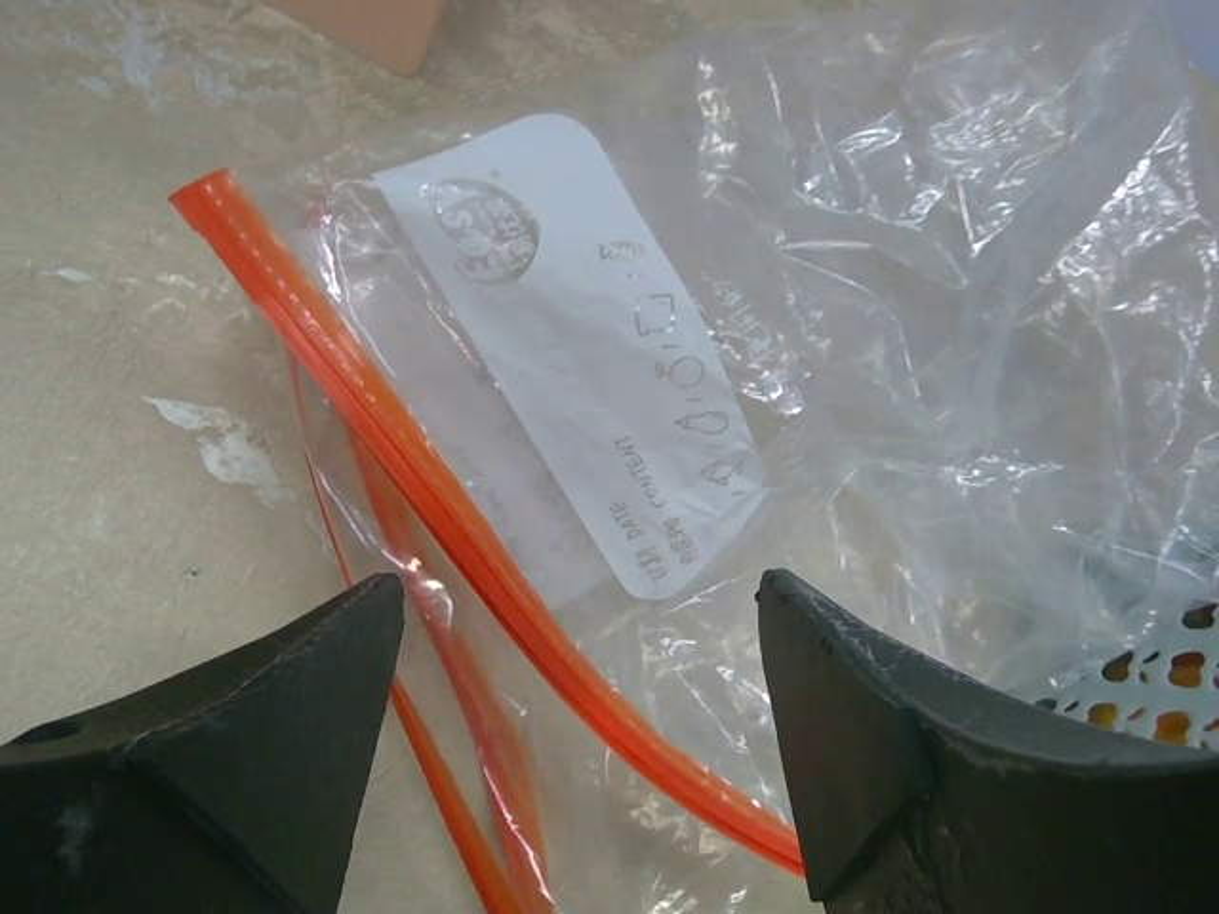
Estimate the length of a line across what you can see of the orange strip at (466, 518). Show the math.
True size ≈ 20.2 cm
Edge pixels: (185, 189), (747, 846)
Apparent size = sqrt((747 - 185)^2 + (846 - 189)^2) = 865 px
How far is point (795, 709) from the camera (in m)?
0.121
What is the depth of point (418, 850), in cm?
19.8
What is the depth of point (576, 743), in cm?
21.9
